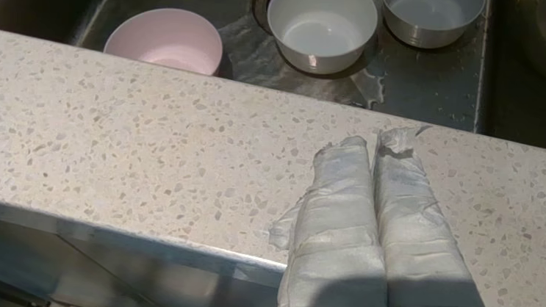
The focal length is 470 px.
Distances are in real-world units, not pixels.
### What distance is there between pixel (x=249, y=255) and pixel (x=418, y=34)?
40.1 centimetres.

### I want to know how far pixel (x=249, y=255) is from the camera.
21.6 centimetres.

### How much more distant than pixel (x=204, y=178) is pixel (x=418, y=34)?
29.4 centimetres.

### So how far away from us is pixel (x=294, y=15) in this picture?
57.7 centimetres.

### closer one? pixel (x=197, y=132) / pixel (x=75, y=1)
Pixel (x=197, y=132).

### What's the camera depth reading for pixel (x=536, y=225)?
21.5 centimetres.

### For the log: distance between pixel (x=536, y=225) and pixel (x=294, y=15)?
42.4 centimetres.

